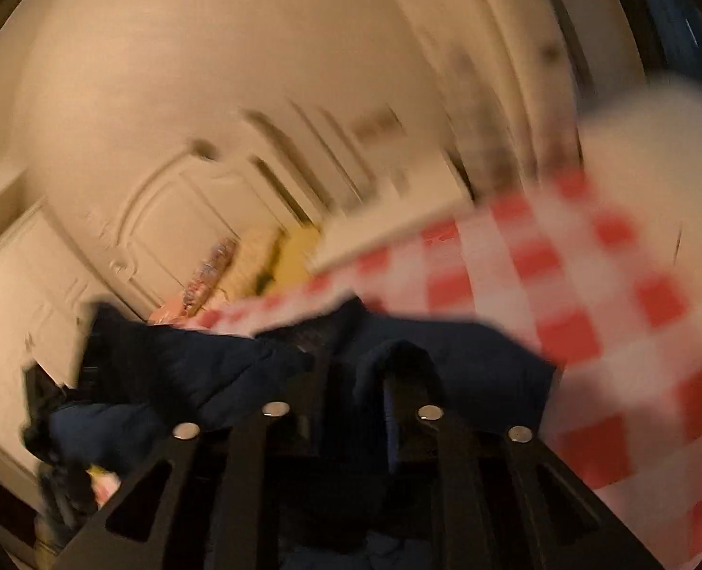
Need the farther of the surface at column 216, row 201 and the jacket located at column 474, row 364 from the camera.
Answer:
the surface at column 216, row 201
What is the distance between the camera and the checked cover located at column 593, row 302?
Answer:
20.8cm
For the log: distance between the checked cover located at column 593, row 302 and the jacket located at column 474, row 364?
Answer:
13.8cm
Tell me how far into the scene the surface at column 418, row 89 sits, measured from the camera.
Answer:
83.2cm
